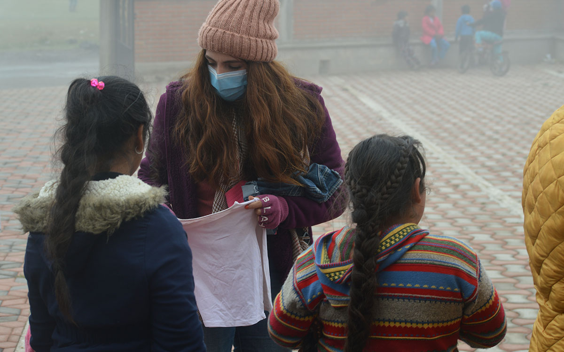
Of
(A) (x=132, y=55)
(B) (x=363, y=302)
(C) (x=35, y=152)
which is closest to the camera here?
(B) (x=363, y=302)

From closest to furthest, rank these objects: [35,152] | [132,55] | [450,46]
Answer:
[35,152]
[132,55]
[450,46]

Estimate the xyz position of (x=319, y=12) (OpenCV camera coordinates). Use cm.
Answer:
(106, -465, 1727)

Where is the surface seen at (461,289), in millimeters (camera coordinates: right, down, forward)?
(485, 306, 1638)

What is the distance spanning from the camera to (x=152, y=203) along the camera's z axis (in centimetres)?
163

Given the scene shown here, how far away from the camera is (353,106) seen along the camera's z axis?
12688mm

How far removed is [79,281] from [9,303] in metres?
3.02

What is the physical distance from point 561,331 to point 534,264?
20 centimetres

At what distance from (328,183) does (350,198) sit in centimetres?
66

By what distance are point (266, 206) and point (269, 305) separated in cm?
41

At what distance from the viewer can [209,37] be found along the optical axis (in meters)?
2.36

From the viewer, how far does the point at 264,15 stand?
243 centimetres

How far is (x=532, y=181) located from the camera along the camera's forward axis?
68.1 inches

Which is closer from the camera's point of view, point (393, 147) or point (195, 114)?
point (393, 147)

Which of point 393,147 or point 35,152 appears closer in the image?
point 393,147

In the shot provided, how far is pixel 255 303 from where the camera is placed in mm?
2357

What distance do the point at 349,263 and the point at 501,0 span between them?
18.4 m

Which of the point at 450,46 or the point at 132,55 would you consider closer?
the point at 132,55

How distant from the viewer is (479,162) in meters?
8.53

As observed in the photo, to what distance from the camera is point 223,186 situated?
2.37 metres

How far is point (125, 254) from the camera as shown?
160 centimetres

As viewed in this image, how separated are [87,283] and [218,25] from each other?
3.83 ft

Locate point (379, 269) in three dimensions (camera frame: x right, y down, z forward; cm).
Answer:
(26, 25, 164)
